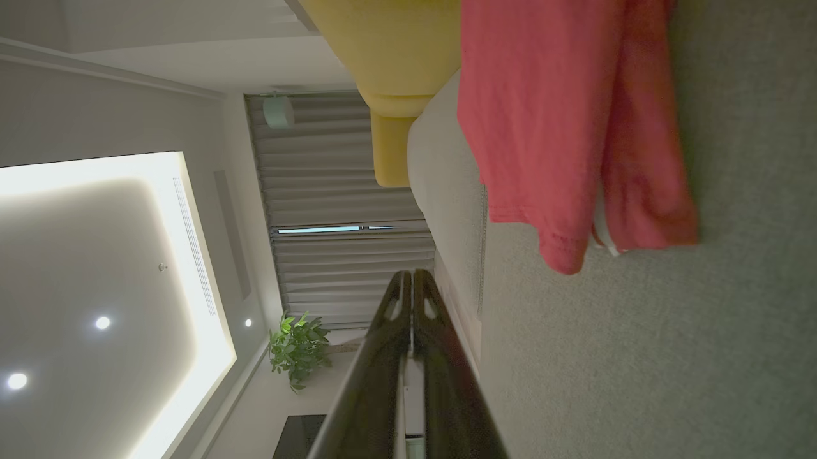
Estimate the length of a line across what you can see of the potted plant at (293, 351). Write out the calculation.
Real size ≈ 69.3 cm
Opposite edges: (272, 369), (323, 328)
Apparent size = √((323 − 272)² + (369 − 328)²) = 65 px
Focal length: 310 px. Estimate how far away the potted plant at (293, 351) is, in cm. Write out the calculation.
Distance from the camera = focal length × real size / apparent size = 310 × 69.3 / 65 = 330.5 cm
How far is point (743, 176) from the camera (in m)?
0.10
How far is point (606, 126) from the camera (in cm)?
12.4
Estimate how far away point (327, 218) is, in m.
3.73
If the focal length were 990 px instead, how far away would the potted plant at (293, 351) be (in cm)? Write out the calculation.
Distance from the camera = focal length × real size / apparent size = 990 × 69.3 / 65 = 1055.5 cm
